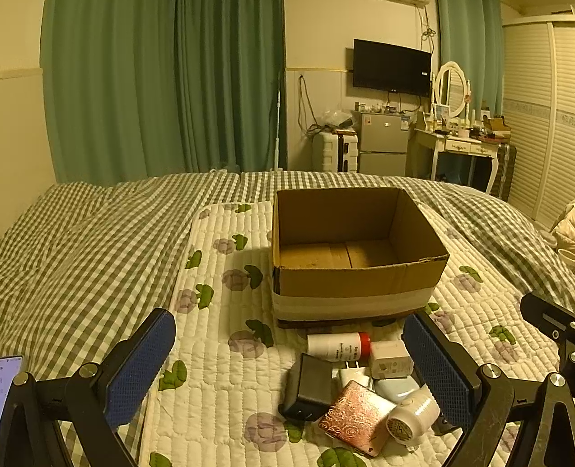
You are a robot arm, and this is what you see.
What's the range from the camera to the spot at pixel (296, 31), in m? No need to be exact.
About 1.89 m.
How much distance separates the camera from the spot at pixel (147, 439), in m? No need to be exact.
About 0.20 m.
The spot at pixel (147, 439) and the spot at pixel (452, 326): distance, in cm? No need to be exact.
About 41 cm.
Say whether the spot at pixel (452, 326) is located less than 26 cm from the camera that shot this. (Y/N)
N.
